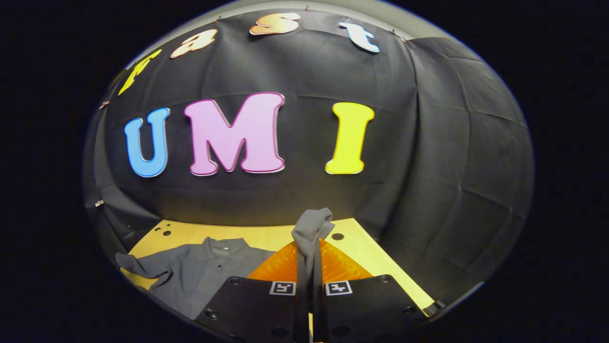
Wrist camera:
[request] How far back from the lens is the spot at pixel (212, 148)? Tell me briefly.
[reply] The spot at pixel (212, 148) sits 44.1 centimetres from the camera.
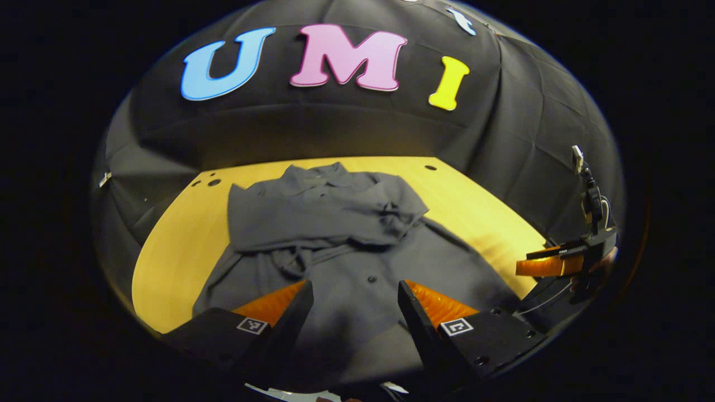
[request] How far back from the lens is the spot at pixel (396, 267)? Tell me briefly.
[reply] The spot at pixel (396, 267) sits 25.3 centimetres from the camera.
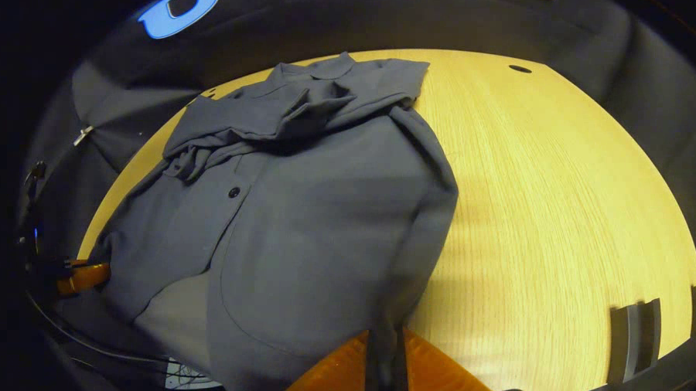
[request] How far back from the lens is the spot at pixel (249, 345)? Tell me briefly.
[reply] The spot at pixel (249, 345) sits 13.3 centimetres from the camera.
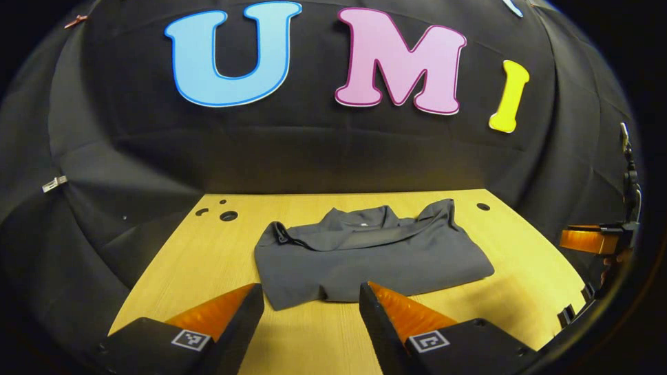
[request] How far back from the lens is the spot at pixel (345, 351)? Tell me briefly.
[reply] The spot at pixel (345, 351) sits 24.3 centimetres from the camera.
